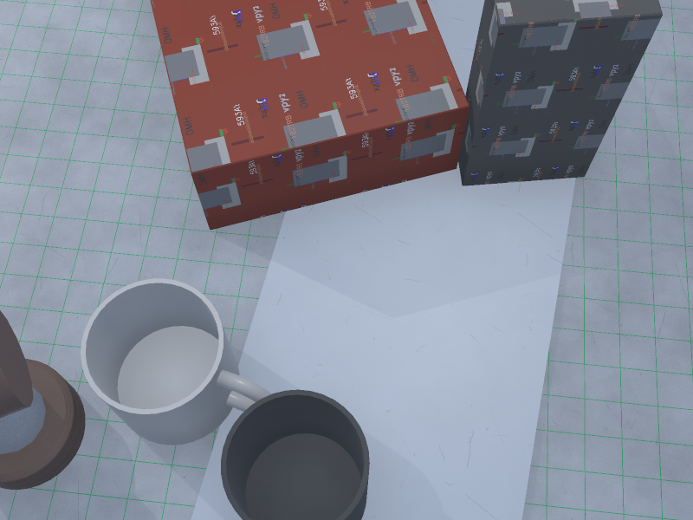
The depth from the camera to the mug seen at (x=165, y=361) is 603 millimetres.
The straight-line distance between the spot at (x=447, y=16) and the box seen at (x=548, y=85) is 207 millimetres.
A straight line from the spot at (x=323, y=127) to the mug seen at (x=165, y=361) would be 194 millimetres long.
